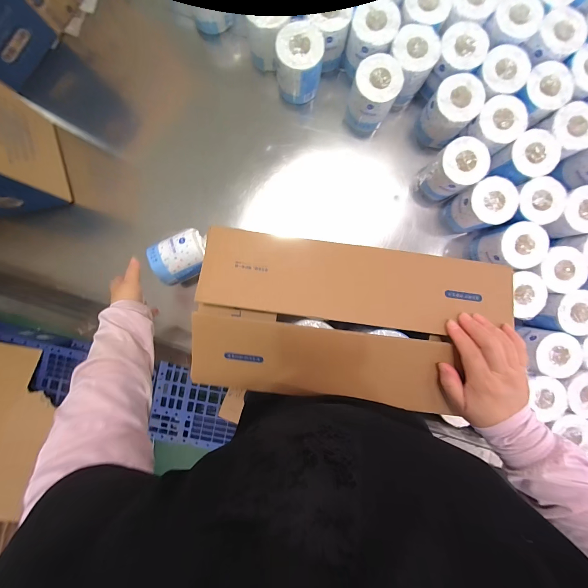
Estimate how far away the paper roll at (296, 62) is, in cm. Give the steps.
Edge pixels: (300, 20), (300, 105)
True size ≈ 18.9 cm
Size in the image = 105 − 20 = 85 px
Focal length ≈ 270 px
Depth = focal length × true size / size in the image = 270 × 18.9 / 85 = 60.0 cm
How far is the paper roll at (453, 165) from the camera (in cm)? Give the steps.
Edge pixels: (421, 195), (486, 146)
True size ≈ 18.0 cm
Size in the image = √((486 − 421)² + (195 − 146)²) = 81 px
Depth = focal length × true size / size in the image = 270 × 18.0 / 81 = 60.0 cm
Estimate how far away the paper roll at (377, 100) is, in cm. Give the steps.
Edge pixels: (392, 56), (351, 131)
True size ≈ 19.0 cm
Size in the image = √((392 − 351)² + (131 − 56)²) = 85 px
Depth = focal length × true size / size in the image = 270 × 19.0 / 85 = 60.4 cm
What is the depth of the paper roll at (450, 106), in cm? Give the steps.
Edge pixels: (478, 79), (417, 141)
True size ≈ 19.2 cm
Size in the image = √((478 − 417)² + (141 − 79)²) = 87 px
Depth = focal length × true size / size in the image = 270 × 19.2 / 87 = 59.6 cm
